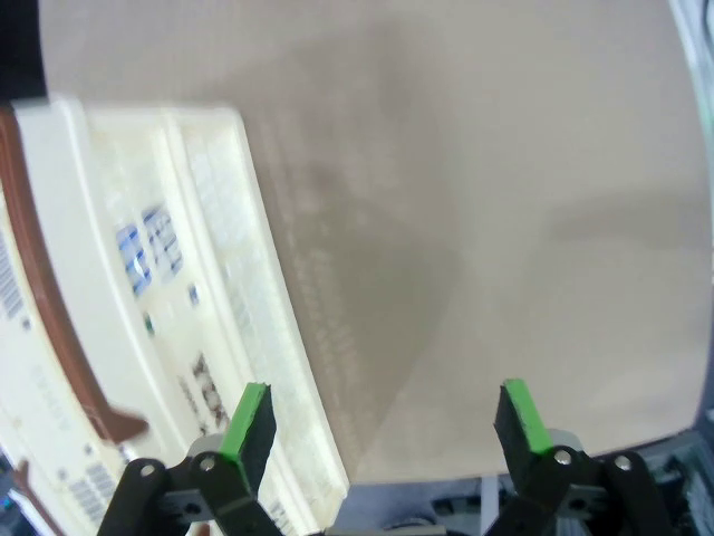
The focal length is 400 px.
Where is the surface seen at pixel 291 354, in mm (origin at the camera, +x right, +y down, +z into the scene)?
(-53, 66, 329)

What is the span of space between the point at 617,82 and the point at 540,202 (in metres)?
0.11

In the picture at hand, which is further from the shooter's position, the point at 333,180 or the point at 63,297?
the point at 333,180

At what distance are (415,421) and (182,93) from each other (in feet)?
1.15

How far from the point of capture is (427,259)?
295 mm

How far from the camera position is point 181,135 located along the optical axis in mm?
220

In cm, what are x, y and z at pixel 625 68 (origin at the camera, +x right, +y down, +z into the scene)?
(18.9, -14.5, 21.3)

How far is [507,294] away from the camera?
0.29m

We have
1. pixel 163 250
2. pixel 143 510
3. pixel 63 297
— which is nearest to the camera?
pixel 143 510

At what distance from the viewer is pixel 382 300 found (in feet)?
1.03

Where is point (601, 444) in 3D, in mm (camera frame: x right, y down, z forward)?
(230, 159, 307)

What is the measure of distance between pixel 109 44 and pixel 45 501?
45.1 centimetres

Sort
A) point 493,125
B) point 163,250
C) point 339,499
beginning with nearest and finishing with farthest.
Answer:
point 163,250 < point 493,125 < point 339,499

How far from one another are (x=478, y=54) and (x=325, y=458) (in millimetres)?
359

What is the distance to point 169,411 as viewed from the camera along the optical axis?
0.595ft

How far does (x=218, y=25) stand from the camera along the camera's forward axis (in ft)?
0.89

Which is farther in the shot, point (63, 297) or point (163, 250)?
point (163, 250)

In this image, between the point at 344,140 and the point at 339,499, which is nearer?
the point at 344,140

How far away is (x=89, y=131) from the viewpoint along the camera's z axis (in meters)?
0.15

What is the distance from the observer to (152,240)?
0.643ft

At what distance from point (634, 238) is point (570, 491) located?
244mm

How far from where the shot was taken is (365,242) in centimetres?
30.3

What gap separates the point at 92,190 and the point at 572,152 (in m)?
0.29
